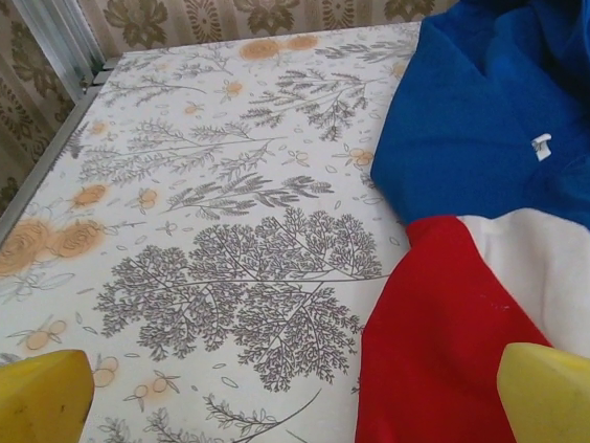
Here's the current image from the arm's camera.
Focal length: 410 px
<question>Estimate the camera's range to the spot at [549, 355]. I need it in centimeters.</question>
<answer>8.3 centimeters.</answer>
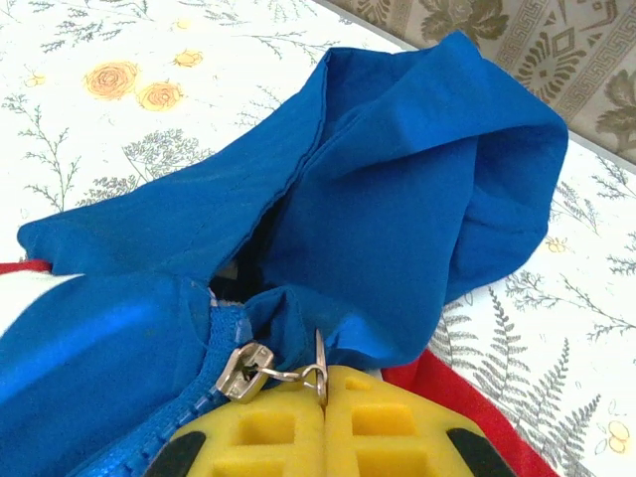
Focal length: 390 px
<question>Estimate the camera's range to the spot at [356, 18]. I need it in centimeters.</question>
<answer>30.1 centimeters.</answer>
